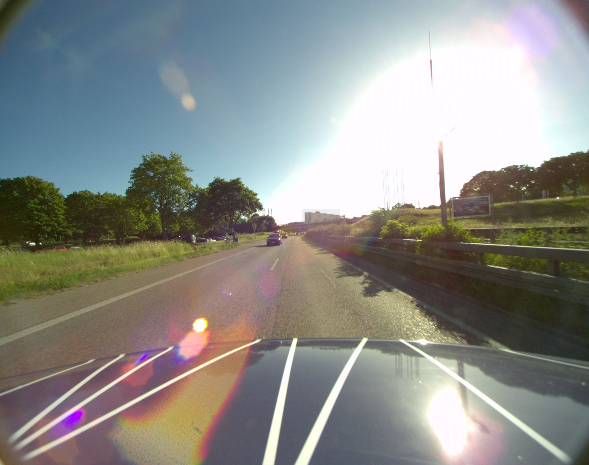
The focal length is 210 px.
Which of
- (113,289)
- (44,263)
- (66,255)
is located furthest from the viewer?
(66,255)

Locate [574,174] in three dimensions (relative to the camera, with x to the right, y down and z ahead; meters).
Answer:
(67.63, -14.53, 50.17)

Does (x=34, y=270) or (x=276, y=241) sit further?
(x=276, y=241)

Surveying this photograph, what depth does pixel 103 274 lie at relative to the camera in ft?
28.6

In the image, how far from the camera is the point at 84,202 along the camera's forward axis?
39768 mm

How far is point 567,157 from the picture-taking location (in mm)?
52380

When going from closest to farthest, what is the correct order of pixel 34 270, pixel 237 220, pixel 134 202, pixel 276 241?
pixel 34 270
pixel 276 241
pixel 134 202
pixel 237 220

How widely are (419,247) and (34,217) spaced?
77.2 metres

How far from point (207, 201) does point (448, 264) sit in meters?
33.0

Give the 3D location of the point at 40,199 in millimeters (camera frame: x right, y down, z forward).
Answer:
(-59851, -8402, 48467)

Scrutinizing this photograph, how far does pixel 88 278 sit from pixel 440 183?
13.3m

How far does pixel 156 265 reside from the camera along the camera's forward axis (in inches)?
440

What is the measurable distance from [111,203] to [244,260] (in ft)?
146

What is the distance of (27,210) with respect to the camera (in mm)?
44292

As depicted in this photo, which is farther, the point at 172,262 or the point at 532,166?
the point at 532,166

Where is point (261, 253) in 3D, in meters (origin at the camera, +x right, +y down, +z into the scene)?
(-2.88, 1.58, 17.31)

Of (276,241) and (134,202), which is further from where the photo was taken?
(134,202)

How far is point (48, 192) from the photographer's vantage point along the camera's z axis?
44.3m

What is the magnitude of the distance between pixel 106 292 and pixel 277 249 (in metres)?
14.4

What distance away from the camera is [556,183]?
52.9 m

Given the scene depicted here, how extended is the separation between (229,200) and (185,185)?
30.6 ft

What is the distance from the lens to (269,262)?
11.9 m

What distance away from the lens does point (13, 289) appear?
226 inches
